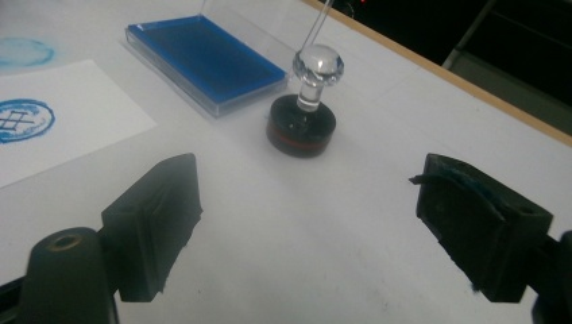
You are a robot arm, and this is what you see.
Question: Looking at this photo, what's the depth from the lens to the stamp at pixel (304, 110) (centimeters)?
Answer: The depth is 21.8cm.

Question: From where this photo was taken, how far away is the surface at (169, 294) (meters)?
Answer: Somewhere near 0.142m.

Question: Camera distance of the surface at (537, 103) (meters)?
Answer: It's roughly 1.414m from the lens.

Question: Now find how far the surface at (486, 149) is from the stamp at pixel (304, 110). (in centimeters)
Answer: That's roughly 21.7cm.

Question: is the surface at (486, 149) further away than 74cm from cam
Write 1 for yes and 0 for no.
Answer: 0

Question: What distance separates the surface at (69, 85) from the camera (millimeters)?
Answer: I'd say 223mm.

